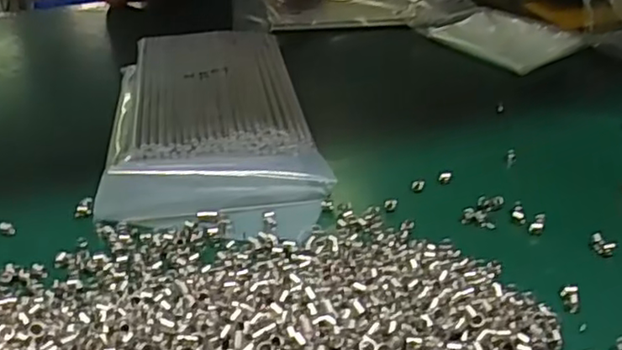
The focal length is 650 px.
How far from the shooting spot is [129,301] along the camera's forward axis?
448 millimetres

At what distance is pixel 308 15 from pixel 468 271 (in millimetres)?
641

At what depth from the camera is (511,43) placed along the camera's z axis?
35.29 inches

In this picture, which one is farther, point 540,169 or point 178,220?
point 540,169

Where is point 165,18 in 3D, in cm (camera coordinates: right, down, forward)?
(-27.8, -29.7, 124.5)

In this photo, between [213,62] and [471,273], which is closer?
[471,273]

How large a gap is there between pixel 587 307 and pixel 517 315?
2.50 inches

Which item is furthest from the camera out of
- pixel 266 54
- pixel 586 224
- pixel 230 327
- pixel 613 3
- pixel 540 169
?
pixel 613 3

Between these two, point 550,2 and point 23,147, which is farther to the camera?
point 550,2

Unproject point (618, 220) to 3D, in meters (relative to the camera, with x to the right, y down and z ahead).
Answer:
(0.257, 0.038, 0.546)

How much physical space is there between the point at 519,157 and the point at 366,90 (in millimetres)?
238

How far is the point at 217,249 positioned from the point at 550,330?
0.842ft

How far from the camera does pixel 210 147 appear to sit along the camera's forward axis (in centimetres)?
63.2

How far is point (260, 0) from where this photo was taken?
3.478ft

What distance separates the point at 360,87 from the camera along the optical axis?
0.826 metres

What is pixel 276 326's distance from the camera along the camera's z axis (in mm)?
397

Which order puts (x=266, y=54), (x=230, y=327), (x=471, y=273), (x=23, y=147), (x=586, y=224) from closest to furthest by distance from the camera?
(x=230, y=327) → (x=471, y=273) → (x=586, y=224) → (x=23, y=147) → (x=266, y=54)

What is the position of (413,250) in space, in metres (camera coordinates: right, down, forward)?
(0.080, 0.059, 0.512)

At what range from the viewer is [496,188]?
59.5 centimetres

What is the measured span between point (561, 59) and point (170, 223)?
577 mm

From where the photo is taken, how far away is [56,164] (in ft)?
2.402

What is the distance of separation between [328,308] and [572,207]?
26.7 centimetres

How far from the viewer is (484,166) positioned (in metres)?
0.651
